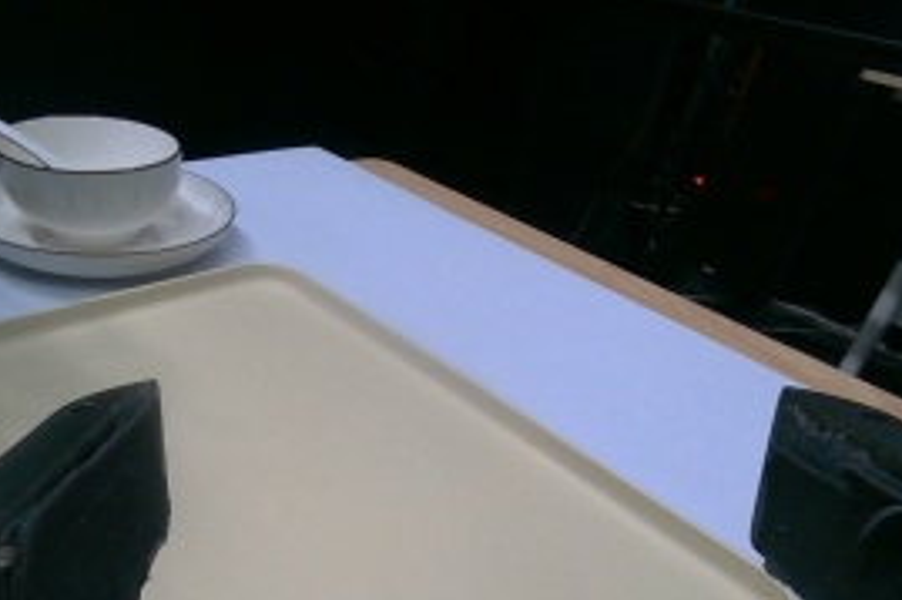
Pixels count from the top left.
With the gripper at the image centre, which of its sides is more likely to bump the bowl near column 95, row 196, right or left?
left
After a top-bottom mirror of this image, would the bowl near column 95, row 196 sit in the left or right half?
left
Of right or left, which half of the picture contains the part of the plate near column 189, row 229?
left
